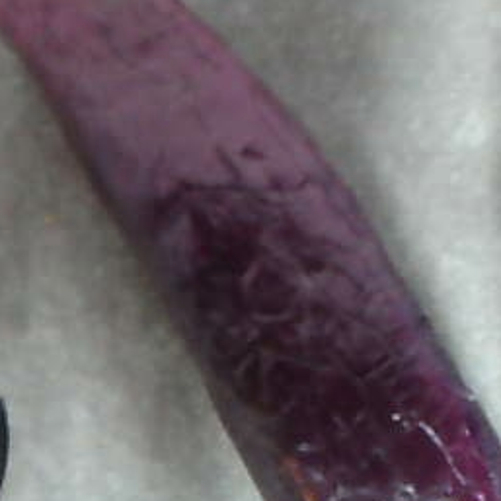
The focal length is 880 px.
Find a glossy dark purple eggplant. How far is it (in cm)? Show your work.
Pixel: (383, 474)
Edges: (198, 359), (386, 256)
Size in the image = sqrt((386 - 198)**2 + (359 - 256)**2) = 214 px
Physical size ~ 3.5 cm
Distance from the camera = focal length * physical size / size in the image = 880 * 3.5 / 214 = 14.4 cm
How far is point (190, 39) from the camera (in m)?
0.146
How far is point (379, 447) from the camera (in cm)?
13.6
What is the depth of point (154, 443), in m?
0.163
